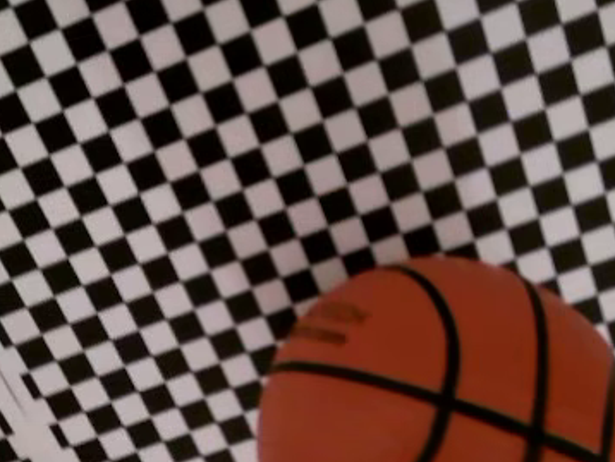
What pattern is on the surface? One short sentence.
It has a black and white checkerboard pattern.

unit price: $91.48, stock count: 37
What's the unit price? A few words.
$91.48 per unit

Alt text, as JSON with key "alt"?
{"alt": "An orange ball with black lines on a black and white checkered surface"}

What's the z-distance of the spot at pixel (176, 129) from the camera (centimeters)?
11.5 cm.

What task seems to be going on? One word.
Grasping

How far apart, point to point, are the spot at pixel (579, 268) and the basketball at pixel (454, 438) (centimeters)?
6.4 cm.

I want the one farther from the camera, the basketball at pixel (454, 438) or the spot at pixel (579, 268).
The spot at pixel (579, 268).

